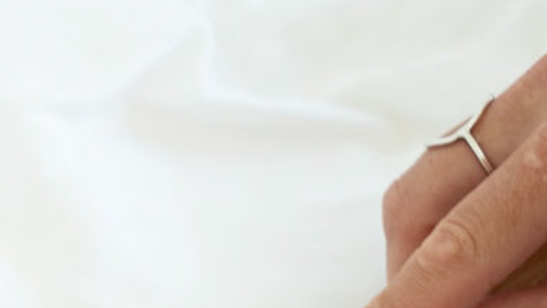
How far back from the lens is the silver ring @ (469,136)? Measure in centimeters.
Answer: 58.4 centimeters
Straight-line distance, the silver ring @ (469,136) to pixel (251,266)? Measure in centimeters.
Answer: 6.6 centimeters
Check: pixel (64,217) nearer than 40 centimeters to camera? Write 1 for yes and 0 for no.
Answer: 0
